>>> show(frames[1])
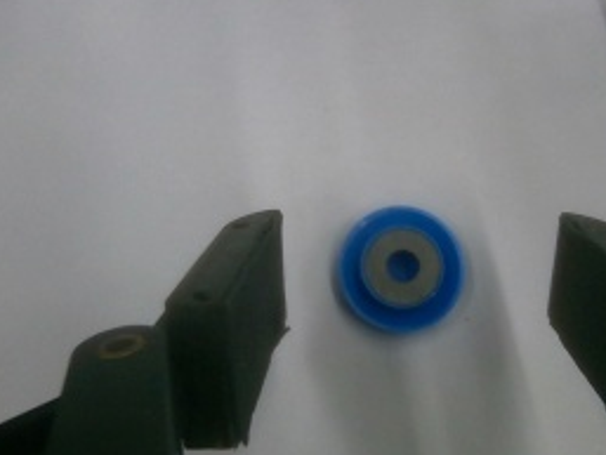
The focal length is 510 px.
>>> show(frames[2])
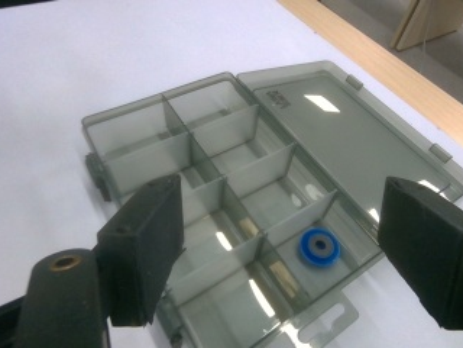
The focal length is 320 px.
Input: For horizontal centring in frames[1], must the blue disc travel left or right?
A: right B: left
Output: B
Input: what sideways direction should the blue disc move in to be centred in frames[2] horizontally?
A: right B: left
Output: B
